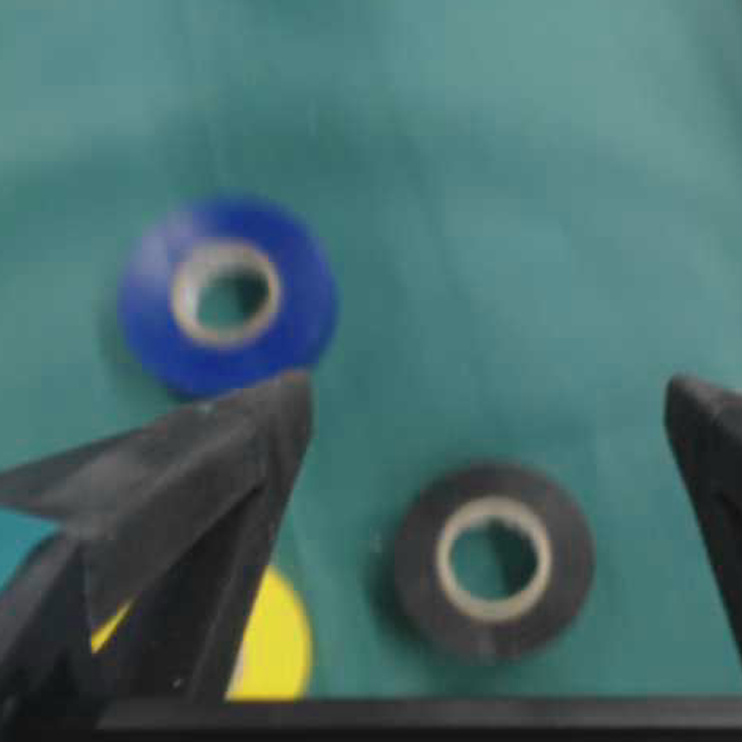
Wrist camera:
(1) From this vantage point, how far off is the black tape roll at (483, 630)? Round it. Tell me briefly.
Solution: The distance from the camera to the black tape roll at (483, 630) is 13 inches.
